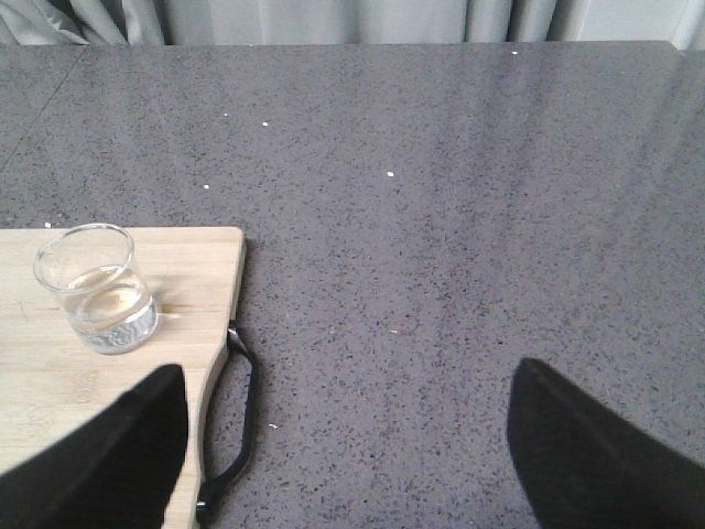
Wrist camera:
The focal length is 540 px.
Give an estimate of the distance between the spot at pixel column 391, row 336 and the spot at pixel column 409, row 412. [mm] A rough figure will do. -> Approximately 52 mm
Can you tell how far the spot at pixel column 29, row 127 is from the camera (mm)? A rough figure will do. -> Approximately 502 mm
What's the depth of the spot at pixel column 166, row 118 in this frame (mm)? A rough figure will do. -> Approximately 514 mm
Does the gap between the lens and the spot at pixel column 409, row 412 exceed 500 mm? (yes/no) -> No
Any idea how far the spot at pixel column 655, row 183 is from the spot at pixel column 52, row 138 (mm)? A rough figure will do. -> Approximately 524 mm
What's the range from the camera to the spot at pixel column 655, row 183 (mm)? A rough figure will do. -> Approximately 447 mm
